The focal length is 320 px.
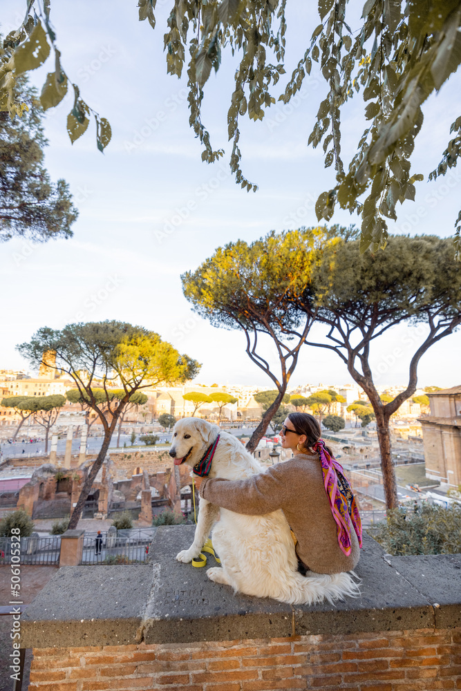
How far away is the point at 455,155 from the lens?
94.7 inches

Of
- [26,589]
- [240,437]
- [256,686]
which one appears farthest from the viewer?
[240,437]

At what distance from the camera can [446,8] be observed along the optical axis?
53 centimetres

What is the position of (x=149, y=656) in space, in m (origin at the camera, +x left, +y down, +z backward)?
(0.35, 1.33, -1.36)

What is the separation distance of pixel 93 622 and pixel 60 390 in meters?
36.2

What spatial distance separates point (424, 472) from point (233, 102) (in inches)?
1083

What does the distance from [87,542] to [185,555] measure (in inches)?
503

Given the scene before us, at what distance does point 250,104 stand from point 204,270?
26.5 feet

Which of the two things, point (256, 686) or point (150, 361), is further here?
point (150, 361)

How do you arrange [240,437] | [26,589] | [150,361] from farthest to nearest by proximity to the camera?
[240,437] > [150,361] > [26,589]

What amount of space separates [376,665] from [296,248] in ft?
26.5

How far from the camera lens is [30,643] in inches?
51.3

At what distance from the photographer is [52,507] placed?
17281 mm

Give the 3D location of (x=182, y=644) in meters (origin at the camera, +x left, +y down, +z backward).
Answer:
(0.21, 1.29, -1.37)

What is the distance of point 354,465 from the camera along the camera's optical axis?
25.3 metres

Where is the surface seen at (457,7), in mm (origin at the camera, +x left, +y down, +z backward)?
(-366, -545, -510)

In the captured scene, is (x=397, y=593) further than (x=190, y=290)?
No

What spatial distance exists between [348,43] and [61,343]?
12214 mm

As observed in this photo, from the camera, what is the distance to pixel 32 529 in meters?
10.8

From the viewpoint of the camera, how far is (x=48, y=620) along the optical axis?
1.32m

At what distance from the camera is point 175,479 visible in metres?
19.5

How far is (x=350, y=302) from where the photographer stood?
28.2 feet

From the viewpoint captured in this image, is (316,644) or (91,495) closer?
(316,644)
